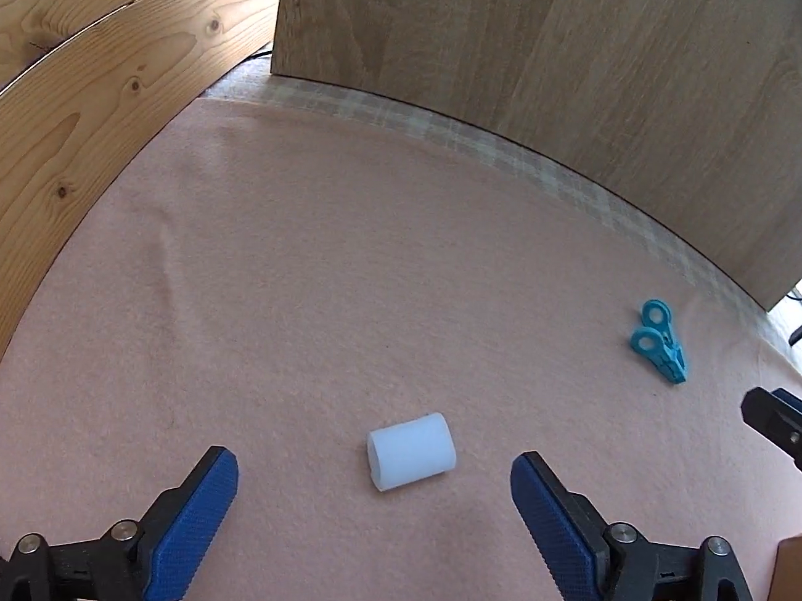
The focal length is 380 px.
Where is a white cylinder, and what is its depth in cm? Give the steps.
Location: (418, 449)
Edge pixels: (369, 464), (451, 438)
Apparent size = sqrt((451 - 369)^2 + (464 - 438)^2) = 86 px
Actual size: about 3.1 cm
Depth = focal length * actual size / apparent size = 380 * 3.1 / 86 = 13.7 cm
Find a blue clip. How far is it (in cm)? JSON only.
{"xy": [654, 340], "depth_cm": 16.6}
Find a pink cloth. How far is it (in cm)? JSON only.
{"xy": [281, 285], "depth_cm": 15.6}
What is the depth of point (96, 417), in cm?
12.0
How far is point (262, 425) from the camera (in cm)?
13.3
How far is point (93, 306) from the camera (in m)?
0.137
